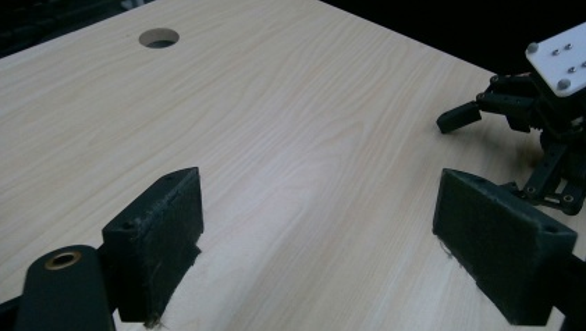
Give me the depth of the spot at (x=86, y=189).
Roughly 9.7 in from the viewpoint.
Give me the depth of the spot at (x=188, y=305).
Roughly 8.0 in from the viewpoint.
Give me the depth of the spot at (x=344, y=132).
Roughly 12.6 in from the viewpoint.
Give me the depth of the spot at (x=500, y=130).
Roughly 13.8 in from the viewpoint.
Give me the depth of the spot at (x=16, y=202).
Roughly 9.2 in from the viewpoint.
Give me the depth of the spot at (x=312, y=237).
Roughly 9.6 in from the viewpoint.
